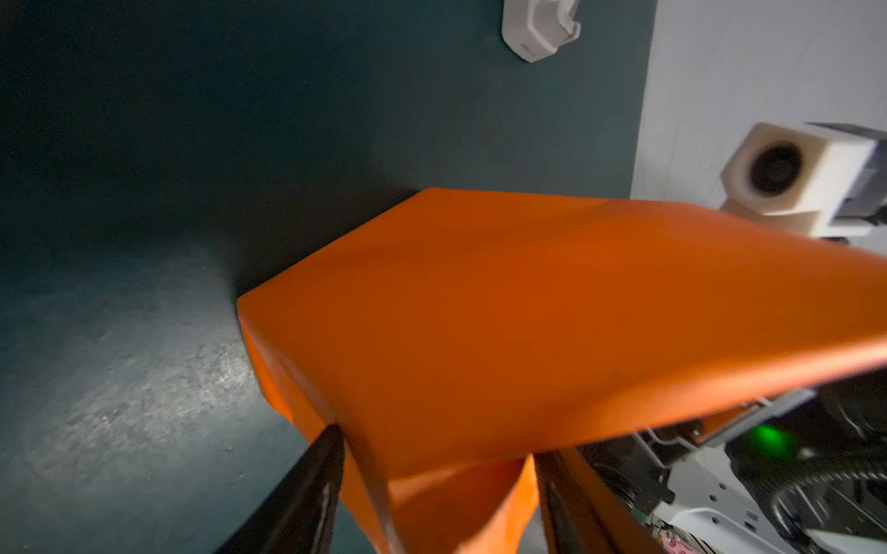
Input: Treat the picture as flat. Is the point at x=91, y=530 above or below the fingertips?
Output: below
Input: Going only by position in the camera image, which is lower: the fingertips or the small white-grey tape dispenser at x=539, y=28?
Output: the fingertips
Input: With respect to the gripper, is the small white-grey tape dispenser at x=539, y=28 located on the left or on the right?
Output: right
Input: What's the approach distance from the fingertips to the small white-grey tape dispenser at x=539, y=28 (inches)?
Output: approximately 8.8 in
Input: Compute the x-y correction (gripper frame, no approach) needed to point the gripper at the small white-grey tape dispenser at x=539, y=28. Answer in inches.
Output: right by 3.0 in / up by 5.3 in
